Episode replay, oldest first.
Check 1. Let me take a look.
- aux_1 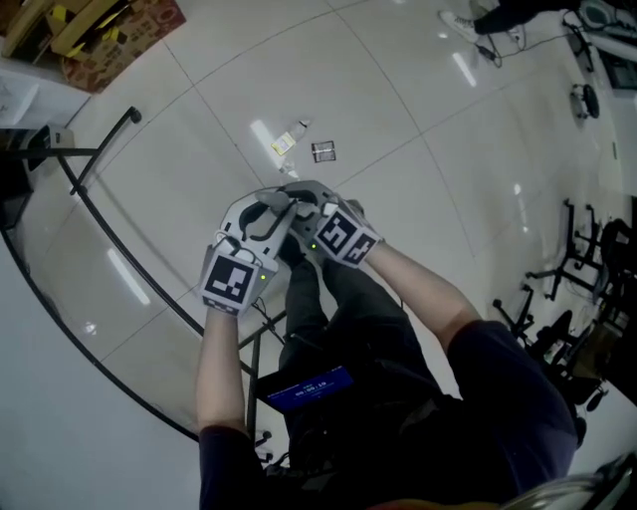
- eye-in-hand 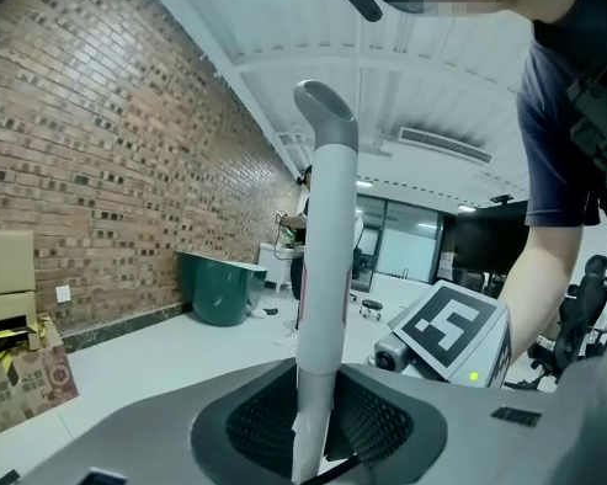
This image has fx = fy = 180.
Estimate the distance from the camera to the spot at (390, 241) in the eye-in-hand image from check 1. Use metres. 4.72
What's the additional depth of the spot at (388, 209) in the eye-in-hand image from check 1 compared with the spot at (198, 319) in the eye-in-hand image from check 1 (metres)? 3.23
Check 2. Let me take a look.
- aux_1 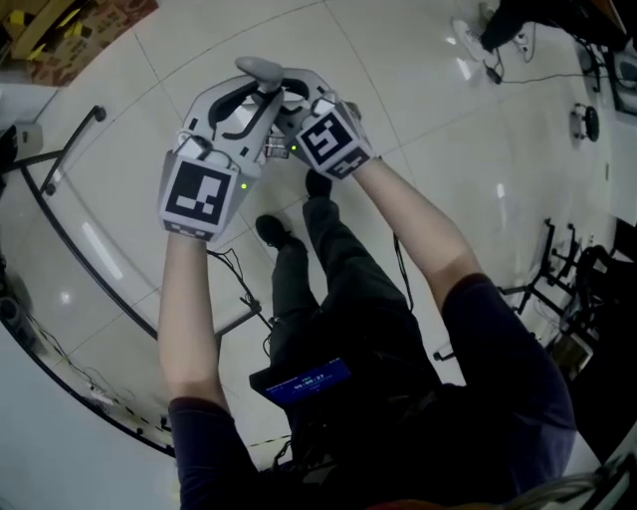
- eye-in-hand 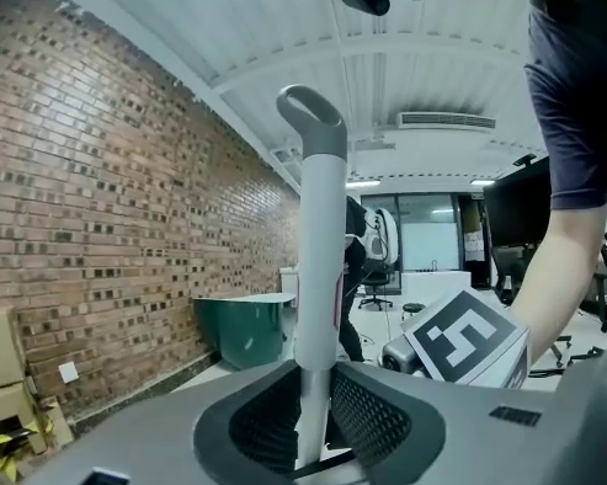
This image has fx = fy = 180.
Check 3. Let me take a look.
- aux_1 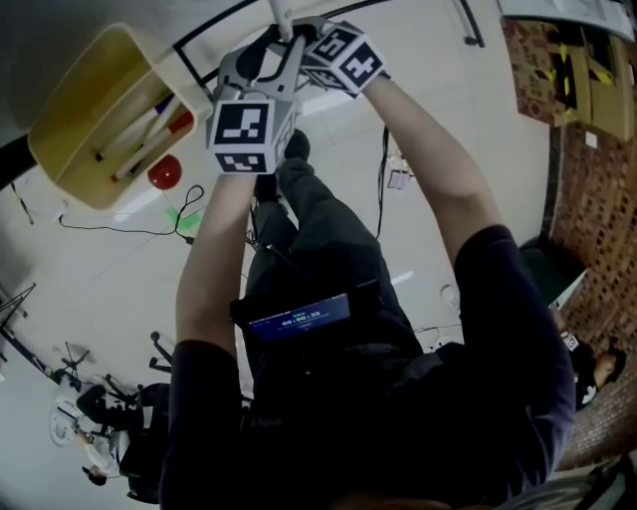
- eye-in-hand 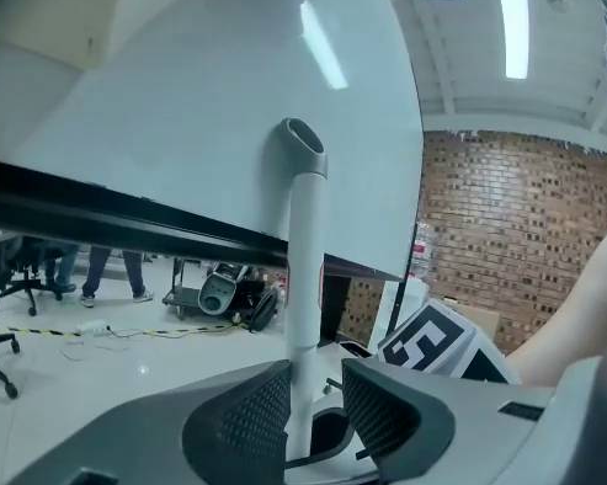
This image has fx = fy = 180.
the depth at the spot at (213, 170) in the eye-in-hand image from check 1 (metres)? 1.79
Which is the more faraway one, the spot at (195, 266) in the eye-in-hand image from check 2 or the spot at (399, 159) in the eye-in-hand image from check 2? spot at (399, 159) in the eye-in-hand image from check 2
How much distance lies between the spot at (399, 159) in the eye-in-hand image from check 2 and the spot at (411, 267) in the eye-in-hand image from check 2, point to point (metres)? 2.58
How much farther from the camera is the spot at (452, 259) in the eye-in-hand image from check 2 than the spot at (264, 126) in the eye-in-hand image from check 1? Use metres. 1.50
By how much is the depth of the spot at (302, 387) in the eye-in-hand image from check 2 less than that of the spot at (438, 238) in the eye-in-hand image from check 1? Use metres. 4.46
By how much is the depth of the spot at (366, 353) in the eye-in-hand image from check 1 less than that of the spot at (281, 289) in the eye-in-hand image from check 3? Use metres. 0.45
